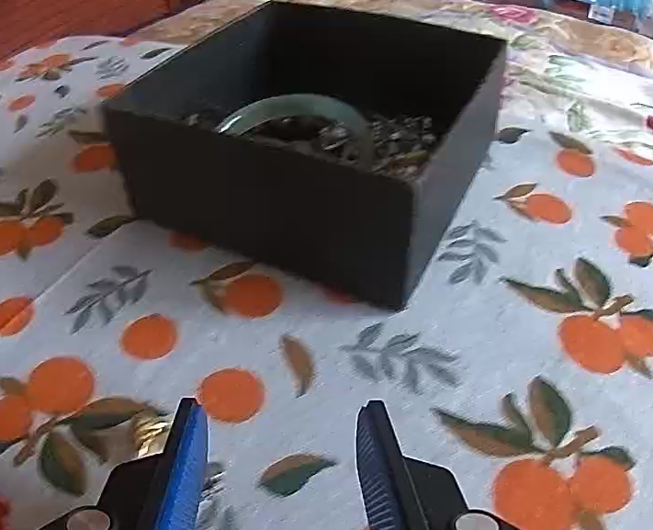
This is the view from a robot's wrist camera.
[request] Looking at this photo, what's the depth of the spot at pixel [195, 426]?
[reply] 4.0 in
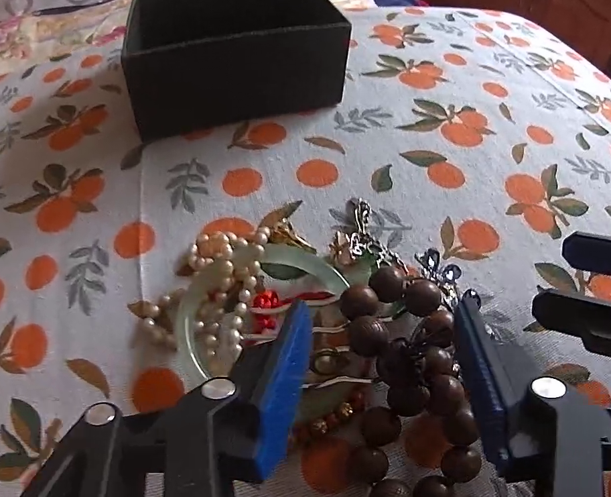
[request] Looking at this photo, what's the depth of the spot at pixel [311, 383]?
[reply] 5.5 in
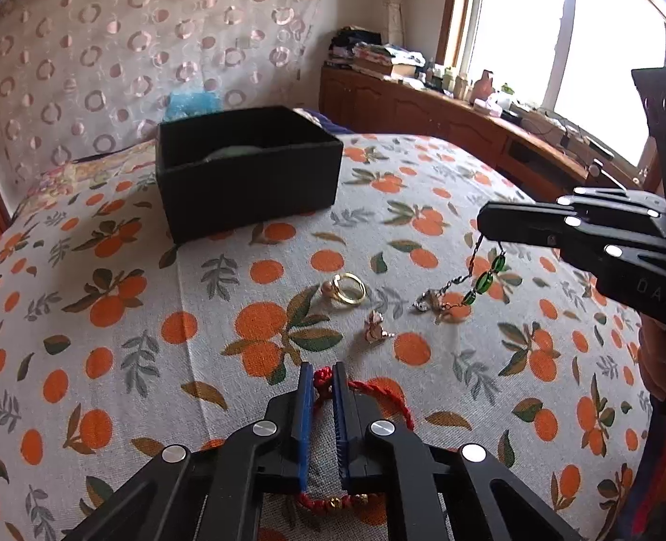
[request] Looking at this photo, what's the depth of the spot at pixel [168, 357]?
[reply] 4.9 in
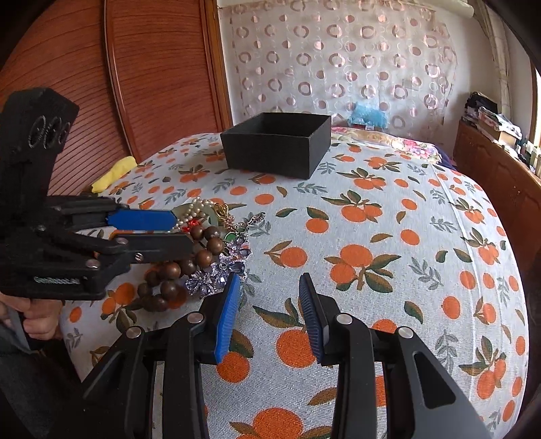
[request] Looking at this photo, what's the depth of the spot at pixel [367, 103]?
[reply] 62.6 in
